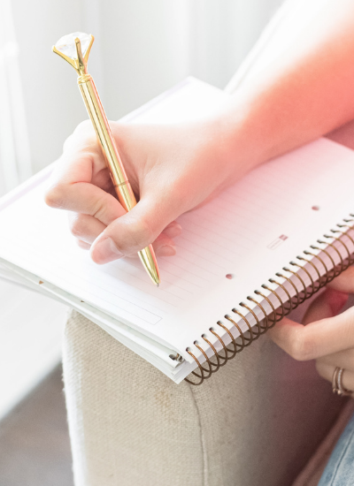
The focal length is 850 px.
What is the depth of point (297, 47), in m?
0.53
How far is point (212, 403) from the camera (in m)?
0.44
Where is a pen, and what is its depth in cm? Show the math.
Position in the image: (102, 127)
Opposite edges: (70, 34), (157, 284)
Span in pixels = sqrt((157 - 70)^2 + (284 - 34)^2) = 265 px
Physical span ≈ 13.3 cm
Distance = focal length * physical span / span in pixels = 850 * 13.3 / 265 = 42.7 cm
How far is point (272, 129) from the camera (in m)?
0.50
